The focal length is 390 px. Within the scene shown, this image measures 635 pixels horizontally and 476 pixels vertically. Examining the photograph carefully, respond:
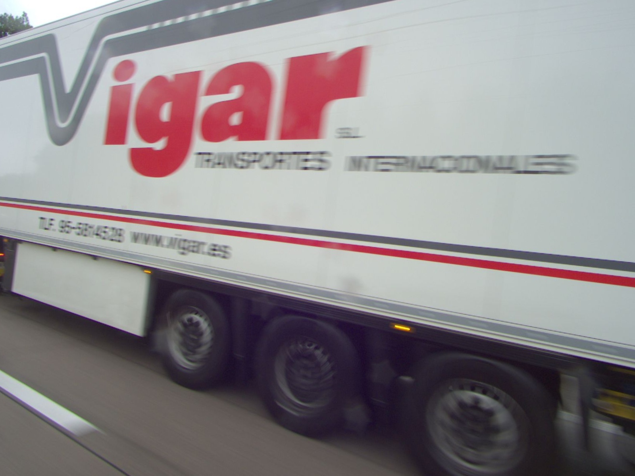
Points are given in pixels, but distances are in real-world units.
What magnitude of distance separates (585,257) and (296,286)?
191 cm

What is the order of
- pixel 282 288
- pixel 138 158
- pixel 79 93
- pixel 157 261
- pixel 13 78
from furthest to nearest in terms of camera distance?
pixel 13 78
pixel 79 93
pixel 138 158
pixel 157 261
pixel 282 288

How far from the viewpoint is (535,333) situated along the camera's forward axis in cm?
224

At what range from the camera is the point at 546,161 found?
7.96 feet

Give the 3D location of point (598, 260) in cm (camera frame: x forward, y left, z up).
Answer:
(224, -157, -12)

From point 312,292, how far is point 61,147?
13.2 feet

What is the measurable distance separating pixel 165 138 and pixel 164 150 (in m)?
0.12

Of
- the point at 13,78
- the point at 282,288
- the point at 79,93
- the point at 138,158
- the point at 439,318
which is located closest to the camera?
the point at 439,318

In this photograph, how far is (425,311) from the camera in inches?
101

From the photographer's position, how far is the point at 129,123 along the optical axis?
426 cm

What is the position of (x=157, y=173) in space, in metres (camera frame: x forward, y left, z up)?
(4.03, 1.66, 0.64)

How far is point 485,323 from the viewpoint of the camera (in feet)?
7.75

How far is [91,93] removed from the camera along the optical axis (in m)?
4.67

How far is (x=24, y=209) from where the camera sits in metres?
5.36

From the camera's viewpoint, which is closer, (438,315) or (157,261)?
(438,315)

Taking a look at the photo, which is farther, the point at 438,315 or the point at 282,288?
the point at 282,288

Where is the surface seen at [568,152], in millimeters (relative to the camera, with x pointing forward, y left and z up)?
(2390, -1481, 482)

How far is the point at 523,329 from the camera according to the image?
227 cm

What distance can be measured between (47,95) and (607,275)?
21.1ft

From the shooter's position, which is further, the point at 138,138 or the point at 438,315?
the point at 138,138

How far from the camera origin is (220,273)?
3.49 metres

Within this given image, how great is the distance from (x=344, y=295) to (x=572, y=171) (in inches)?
63.2

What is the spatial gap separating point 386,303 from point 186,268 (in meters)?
1.98
